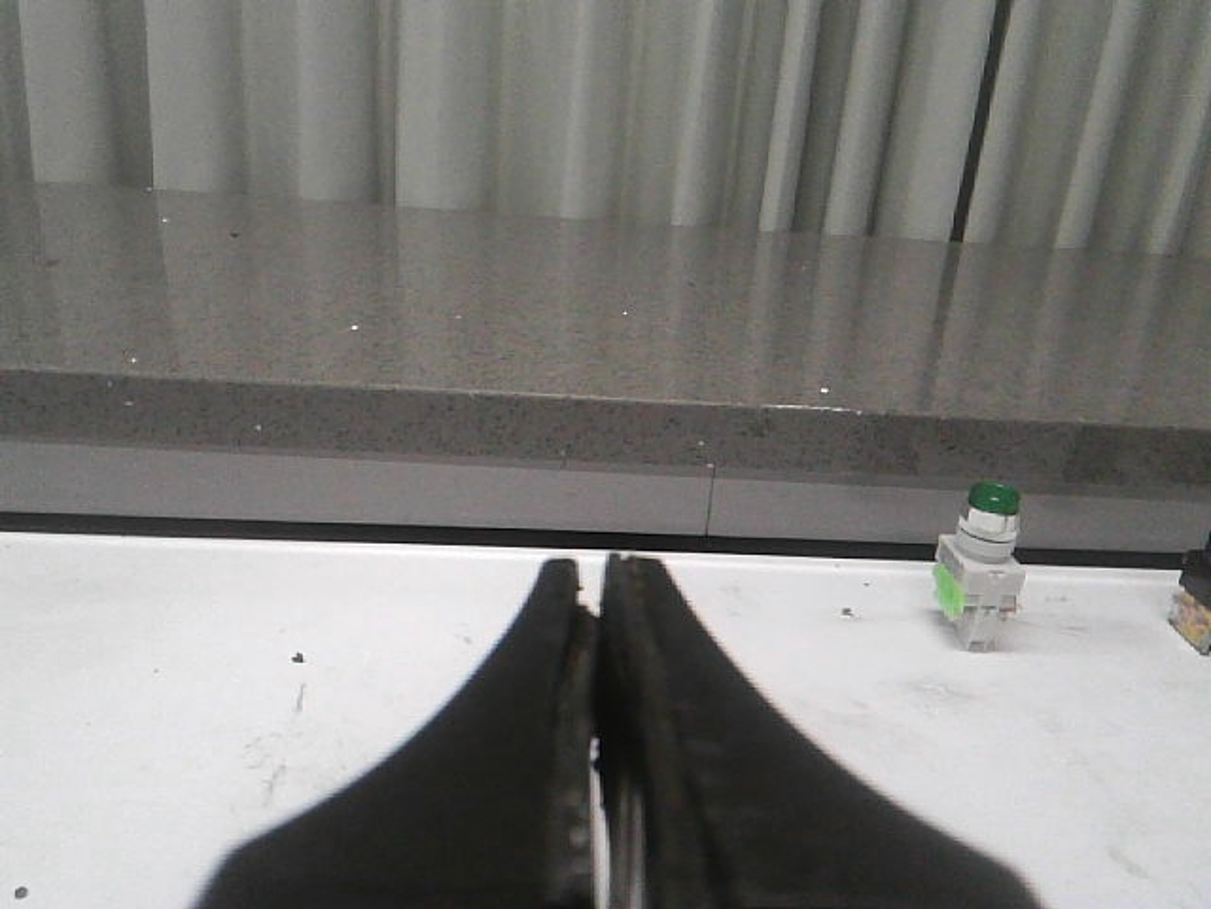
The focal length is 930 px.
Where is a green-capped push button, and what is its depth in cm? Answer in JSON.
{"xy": [981, 589], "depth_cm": 45.7}
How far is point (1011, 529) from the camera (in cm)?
45.4
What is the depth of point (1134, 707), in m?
0.438
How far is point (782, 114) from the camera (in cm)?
107.4
